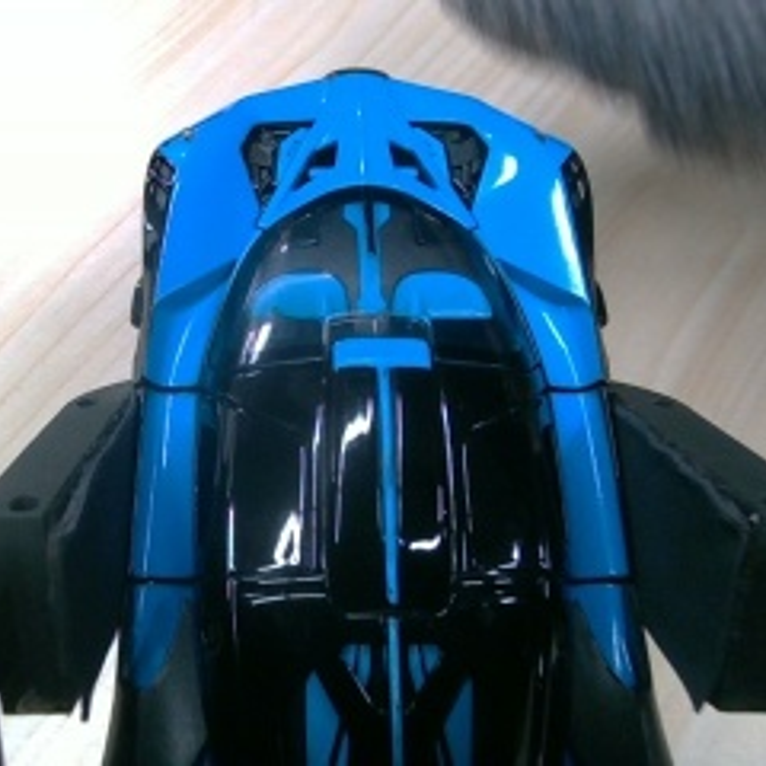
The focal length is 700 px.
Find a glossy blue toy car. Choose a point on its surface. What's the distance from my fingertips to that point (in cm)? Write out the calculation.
Where the fingertips would meet: pixel (359, 429), depth ≈ 11.4 cm
Glossy blue toy car: pixel (378, 617), depth ≈ 6.8 cm
Ahead = object depth - fingertip depth = 6.8 - 11.4 = -4.6 cm
Right of the fingertips ≈ -0.2 cm
Down from the fingertips ≈ 1.5 cm
Distance = √(ahead² + right² + down²) = √((-4.6)² + (-0.2)² + 1.5²) = 4.8 cm
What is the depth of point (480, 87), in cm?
21.0
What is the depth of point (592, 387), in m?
0.083
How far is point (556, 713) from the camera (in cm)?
6.9
